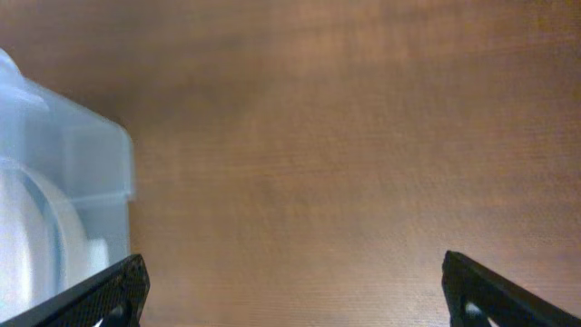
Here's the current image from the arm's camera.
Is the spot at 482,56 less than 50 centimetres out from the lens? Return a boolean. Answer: true
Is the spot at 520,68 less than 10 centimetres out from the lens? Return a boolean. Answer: false
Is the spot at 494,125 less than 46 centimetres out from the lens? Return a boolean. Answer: true
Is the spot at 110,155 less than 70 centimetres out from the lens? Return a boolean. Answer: true
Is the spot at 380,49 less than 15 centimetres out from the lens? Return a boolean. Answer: false
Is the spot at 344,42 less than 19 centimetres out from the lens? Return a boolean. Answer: false
